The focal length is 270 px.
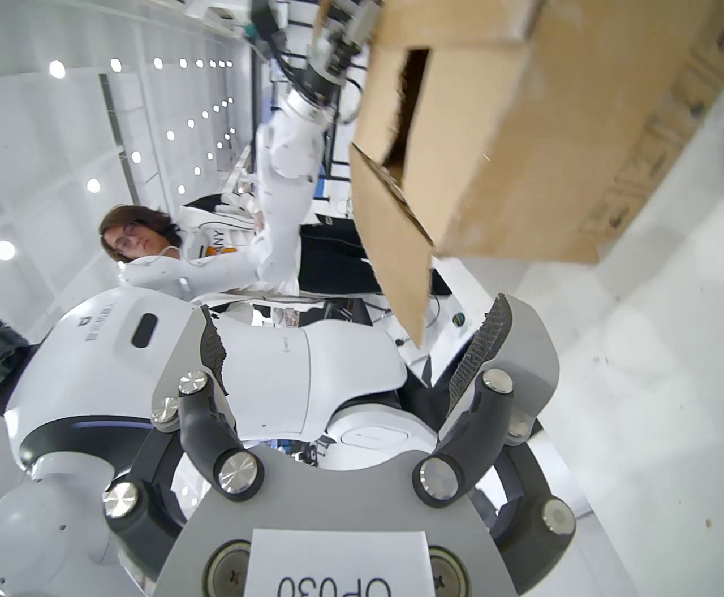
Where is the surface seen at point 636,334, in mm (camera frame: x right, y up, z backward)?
(221, -31, -189)

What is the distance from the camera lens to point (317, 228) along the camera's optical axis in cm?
113.7

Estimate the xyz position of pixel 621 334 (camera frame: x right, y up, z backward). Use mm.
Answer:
(219, -33, -200)

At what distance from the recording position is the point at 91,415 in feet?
1.09

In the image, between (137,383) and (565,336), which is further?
(137,383)

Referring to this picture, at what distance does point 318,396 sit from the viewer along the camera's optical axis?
0.47 m

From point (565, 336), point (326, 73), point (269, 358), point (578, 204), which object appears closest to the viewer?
point (578, 204)

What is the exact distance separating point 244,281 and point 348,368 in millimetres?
361

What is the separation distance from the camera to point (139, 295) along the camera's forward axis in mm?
445

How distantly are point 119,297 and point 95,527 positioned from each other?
32.3cm

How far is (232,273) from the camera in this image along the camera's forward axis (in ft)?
2.17

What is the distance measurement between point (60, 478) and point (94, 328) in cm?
19.8

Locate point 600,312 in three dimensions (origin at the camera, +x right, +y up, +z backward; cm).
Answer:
(21.6, -1.6, -21.7)

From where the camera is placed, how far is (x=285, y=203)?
0.54 meters

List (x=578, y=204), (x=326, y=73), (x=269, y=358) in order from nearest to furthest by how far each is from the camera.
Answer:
(x=578, y=204) < (x=326, y=73) < (x=269, y=358)

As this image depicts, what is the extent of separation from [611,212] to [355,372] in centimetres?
41.5

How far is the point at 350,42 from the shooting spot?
11.97 inches

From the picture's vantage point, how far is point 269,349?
0.49 metres

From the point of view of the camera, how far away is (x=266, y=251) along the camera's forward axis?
2.103 ft

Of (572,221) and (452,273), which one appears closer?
(572,221)

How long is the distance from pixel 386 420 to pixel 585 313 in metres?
0.39

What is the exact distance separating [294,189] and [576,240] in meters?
0.45
